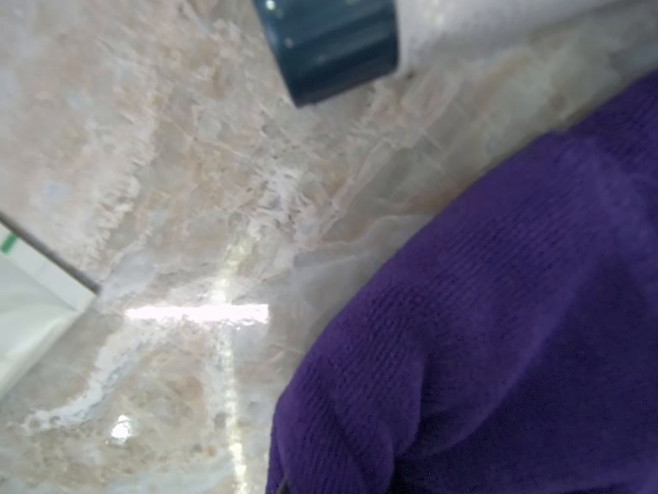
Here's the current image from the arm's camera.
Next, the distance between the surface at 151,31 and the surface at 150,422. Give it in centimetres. 10.5
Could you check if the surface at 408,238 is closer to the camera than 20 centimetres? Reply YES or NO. YES
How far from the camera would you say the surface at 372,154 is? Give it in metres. 0.088
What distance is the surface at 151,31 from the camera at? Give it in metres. 0.084
